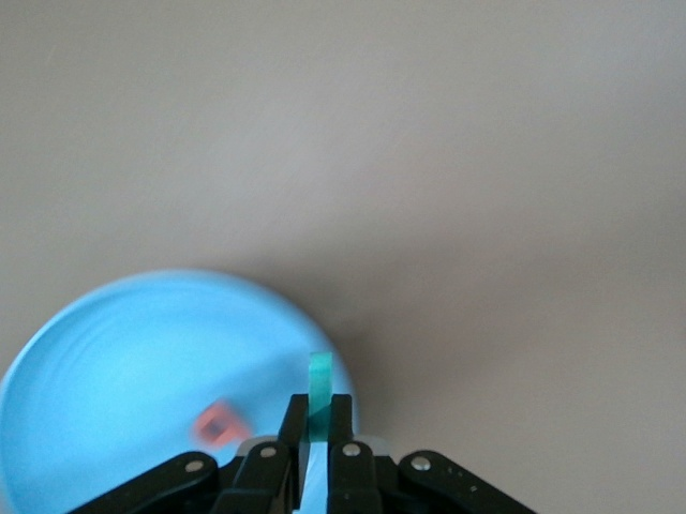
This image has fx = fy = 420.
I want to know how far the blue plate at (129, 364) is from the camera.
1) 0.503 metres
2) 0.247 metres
2
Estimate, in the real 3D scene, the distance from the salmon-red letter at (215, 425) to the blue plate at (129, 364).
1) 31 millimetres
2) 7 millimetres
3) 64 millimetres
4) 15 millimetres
3
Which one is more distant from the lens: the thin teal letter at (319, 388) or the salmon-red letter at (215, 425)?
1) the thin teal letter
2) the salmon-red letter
2
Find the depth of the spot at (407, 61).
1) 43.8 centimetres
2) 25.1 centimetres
2
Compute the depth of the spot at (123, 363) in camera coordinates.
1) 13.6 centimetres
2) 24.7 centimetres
2
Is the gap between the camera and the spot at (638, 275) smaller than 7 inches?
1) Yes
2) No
2
